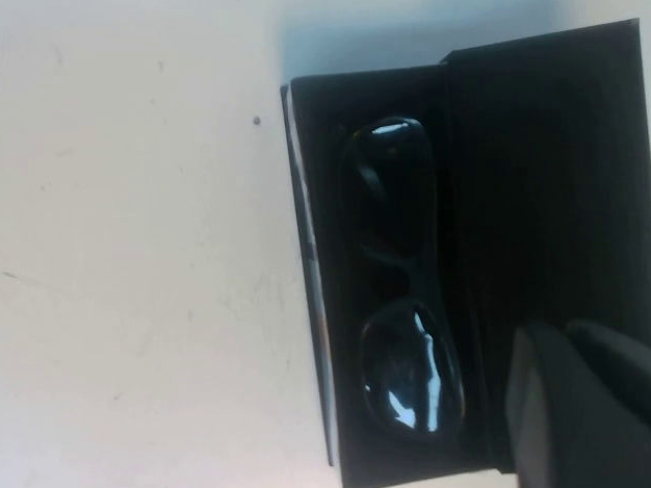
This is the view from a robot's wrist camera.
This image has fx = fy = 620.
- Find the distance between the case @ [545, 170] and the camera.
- 0.241 m
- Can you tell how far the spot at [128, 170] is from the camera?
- 0.266 m
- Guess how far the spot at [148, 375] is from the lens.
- 0.267 m
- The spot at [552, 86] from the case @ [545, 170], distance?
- 0.031 m
